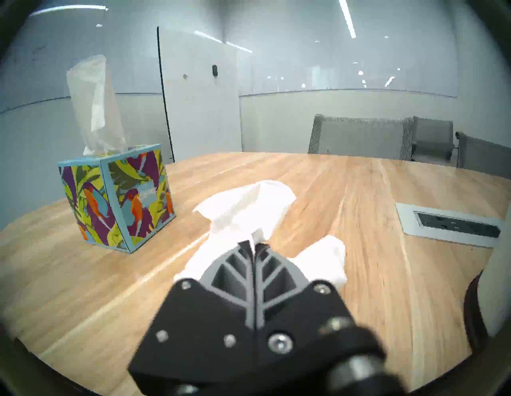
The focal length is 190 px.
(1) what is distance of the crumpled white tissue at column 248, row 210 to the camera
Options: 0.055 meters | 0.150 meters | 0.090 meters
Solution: 0.150 meters
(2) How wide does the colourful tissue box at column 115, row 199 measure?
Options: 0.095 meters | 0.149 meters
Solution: 0.149 meters
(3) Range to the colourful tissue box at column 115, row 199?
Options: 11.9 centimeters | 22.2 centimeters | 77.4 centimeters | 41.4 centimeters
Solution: 22.2 centimeters
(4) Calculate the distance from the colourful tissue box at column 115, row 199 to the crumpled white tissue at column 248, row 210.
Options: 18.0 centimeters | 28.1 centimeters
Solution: 18.0 centimeters
